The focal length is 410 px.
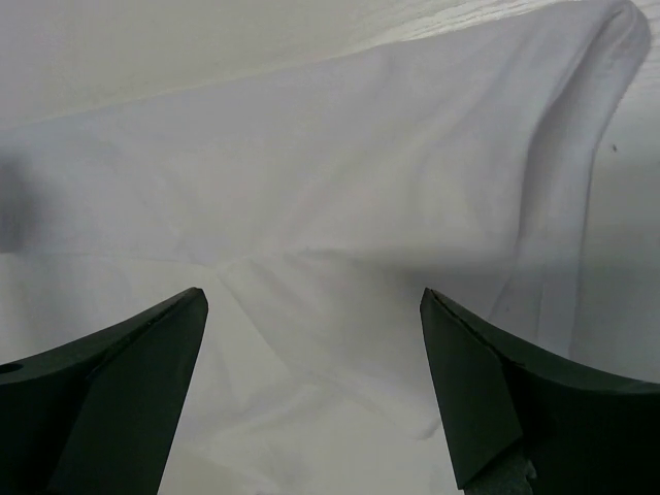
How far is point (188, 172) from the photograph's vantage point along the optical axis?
0.291 metres

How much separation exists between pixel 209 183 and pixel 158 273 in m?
0.113

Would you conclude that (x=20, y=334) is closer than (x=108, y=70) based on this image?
No

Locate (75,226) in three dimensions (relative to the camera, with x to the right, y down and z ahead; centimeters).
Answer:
(-25.3, -2.7, 39.8)

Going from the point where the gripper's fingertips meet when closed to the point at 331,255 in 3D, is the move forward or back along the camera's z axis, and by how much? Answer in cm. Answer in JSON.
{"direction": "forward", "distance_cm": 10.0}

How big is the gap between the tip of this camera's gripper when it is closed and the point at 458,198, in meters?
0.098

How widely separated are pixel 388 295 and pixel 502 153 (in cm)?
9.9

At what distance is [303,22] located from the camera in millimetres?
218

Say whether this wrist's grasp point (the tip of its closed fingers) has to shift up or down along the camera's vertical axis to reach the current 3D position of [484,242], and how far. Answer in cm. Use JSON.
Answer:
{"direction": "up", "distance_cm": 2.2}

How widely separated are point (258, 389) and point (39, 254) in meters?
0.327

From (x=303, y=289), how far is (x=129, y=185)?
181 millimetres

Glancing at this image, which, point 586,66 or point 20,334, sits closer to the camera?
point 586,66

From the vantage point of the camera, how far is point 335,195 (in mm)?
236

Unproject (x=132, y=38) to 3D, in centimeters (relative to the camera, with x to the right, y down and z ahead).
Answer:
(-14.2, -15.5, 28.7)

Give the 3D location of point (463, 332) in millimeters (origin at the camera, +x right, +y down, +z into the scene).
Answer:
(35, 21, 106)

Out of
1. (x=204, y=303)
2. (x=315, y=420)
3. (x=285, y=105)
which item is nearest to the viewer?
(x=204, y=303)

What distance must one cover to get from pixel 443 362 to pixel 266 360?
20.6 cm

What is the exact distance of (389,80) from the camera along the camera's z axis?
0.203 meters

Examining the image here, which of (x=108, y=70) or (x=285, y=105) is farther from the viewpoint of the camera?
(x=108, y=70)

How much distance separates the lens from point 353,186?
0.229 meters

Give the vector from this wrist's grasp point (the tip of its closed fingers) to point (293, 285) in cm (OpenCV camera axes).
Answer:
(-1.8, 0.4, 12.1)

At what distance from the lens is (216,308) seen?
0.319 metres

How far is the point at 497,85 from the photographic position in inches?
7.05

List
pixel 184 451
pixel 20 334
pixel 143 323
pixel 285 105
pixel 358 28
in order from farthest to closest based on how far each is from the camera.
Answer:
pixel 20 334 → pixel 184 451 → pixel 285 105 → pixel 358 28 → pixel 143 323

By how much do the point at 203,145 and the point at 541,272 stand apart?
8.72 inches

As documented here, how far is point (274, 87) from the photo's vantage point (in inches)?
9.32

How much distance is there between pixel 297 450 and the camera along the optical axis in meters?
0.318
